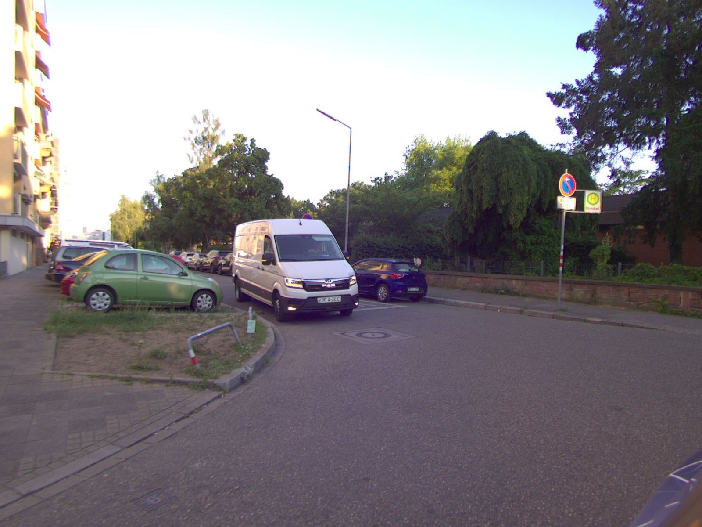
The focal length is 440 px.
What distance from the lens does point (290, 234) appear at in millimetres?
11310

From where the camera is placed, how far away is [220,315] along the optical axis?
417 inches

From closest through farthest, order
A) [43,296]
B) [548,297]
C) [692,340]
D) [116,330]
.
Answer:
1. [116,330]
2. [692,340]
3. [43,296]
4. [548,297]

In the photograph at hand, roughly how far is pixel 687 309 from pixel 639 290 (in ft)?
3.88

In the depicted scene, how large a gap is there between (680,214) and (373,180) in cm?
1401

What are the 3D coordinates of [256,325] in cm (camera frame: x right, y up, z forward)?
(-197, -122, 892)

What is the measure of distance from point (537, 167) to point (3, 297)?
1680 cm

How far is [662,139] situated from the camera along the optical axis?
664 inches

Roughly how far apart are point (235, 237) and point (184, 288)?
4.48 m

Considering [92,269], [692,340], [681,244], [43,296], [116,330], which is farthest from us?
[681,244]

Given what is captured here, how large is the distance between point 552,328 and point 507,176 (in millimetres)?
7021

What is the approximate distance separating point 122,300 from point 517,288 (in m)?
12.7

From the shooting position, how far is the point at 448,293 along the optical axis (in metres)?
16.0

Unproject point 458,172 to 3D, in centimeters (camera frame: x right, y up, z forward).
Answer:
(445, 365, 1831)

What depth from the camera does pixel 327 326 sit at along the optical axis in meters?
9.44

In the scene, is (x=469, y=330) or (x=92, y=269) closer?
(x=469, y=330)

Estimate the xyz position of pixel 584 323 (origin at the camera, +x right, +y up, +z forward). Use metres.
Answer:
(5.40, -1.32, 10.35)

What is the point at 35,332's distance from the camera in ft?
23.4

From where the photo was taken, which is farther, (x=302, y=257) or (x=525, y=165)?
(x=525, y=165)

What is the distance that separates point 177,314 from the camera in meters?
10.3

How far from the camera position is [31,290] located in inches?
541

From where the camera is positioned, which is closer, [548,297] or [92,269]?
[92,269]

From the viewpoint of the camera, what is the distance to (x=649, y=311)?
11.8 m
